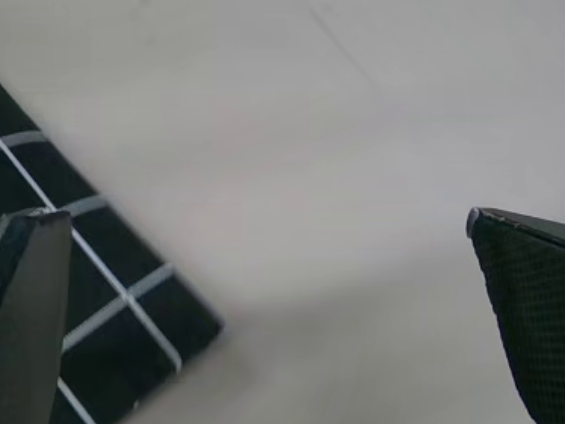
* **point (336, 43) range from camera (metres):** 0.338
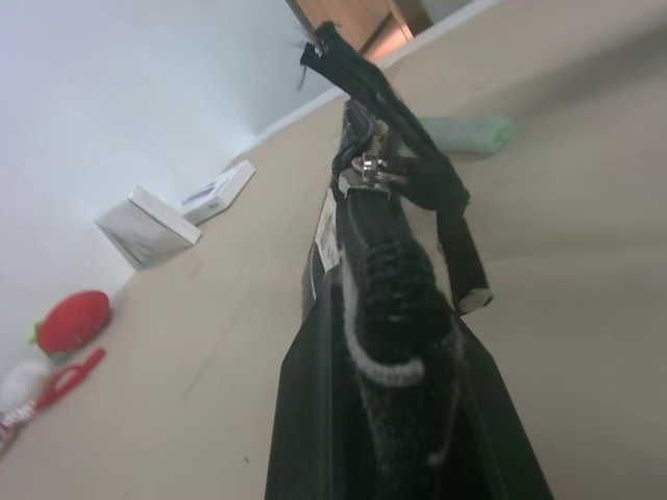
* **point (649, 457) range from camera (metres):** 0.103
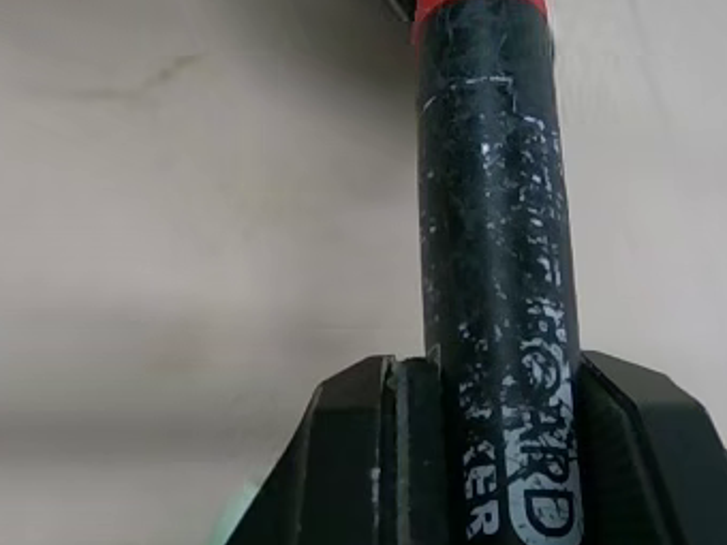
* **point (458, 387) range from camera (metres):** 0.085
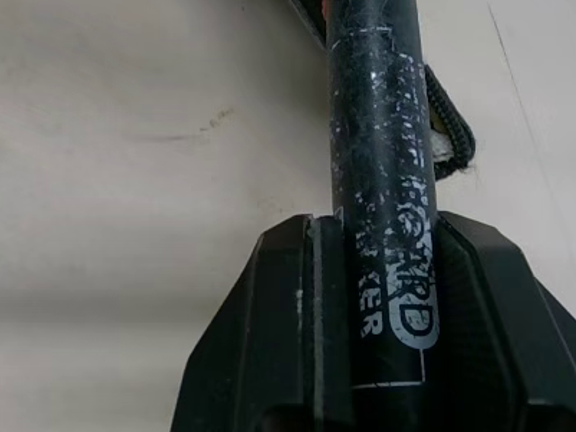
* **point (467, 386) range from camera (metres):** 0.070
